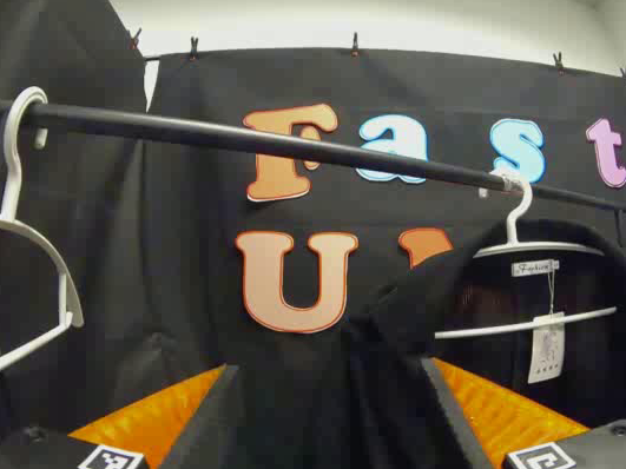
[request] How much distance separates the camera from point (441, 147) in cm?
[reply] 115.5
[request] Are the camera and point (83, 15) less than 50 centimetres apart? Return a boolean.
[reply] False
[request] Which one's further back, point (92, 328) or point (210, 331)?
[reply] point (210, 331)
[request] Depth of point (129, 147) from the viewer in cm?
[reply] 103.5
